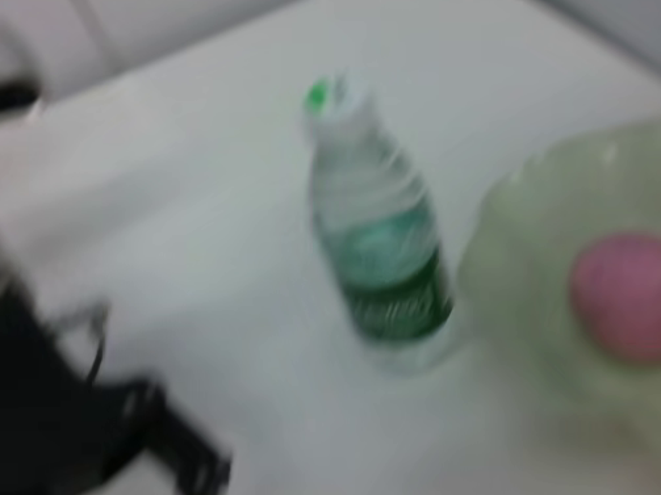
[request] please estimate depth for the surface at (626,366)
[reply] 0.403 metres
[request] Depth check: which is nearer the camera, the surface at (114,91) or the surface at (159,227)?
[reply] The surface at (159,227)
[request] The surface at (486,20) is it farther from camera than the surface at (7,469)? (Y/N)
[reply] Y
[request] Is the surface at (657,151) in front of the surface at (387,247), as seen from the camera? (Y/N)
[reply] N
